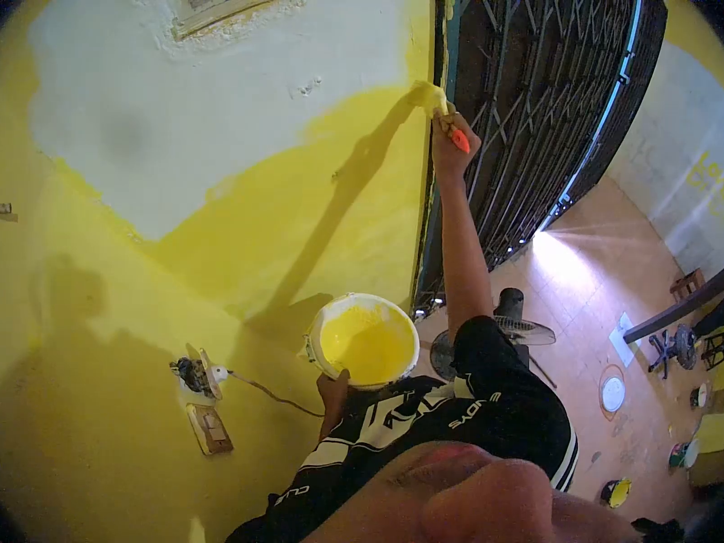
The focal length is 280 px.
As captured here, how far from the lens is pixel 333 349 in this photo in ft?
2.824

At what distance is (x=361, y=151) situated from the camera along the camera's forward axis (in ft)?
1.657

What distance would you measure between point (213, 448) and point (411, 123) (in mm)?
660

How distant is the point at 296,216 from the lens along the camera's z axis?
1.831ft

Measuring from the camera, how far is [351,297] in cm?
79.5

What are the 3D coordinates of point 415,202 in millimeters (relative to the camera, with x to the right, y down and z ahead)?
(146, -188, 737)

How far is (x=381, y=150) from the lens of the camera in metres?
0.520

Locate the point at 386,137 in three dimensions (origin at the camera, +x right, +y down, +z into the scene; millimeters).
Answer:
(49, -263, 499)

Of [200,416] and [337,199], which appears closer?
[200,416]

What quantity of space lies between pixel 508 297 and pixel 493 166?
490mm

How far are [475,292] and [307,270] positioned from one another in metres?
0.461

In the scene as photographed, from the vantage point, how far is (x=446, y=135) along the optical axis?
1.306 ft

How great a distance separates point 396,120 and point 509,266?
79.10 inches

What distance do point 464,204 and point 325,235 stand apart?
351 mm

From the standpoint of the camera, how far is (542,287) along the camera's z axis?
6.279 feet

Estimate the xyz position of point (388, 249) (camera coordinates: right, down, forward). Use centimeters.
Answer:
(8.2, -6.9, 86.9)

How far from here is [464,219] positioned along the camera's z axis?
419mm

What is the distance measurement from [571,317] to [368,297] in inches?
75.18

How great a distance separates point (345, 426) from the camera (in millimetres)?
423
